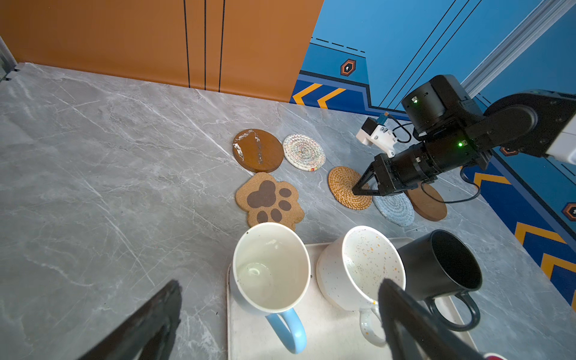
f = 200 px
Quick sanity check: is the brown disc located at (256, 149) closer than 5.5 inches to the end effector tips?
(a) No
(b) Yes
(a)
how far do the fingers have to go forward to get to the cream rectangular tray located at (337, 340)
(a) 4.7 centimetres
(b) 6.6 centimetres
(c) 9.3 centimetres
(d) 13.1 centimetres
(c)
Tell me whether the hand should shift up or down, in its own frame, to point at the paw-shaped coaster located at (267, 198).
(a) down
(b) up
(a)
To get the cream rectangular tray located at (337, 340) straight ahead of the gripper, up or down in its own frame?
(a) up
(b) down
(b)
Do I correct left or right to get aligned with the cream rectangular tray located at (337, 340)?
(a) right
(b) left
(a)
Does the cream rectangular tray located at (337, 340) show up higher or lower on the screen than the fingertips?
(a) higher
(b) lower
(b)
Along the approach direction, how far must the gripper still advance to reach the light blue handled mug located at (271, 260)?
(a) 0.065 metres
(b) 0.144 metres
(b)
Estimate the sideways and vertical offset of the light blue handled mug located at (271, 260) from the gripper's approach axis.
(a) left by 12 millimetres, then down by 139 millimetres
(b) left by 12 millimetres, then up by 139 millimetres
(a)
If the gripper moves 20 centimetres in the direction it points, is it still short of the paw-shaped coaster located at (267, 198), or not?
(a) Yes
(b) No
(a)
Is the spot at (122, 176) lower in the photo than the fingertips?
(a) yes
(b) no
(b)
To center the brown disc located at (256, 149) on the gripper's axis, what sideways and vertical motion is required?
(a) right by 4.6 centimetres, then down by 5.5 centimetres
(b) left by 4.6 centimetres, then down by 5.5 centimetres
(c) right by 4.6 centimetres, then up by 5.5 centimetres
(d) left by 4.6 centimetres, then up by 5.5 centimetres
(b)
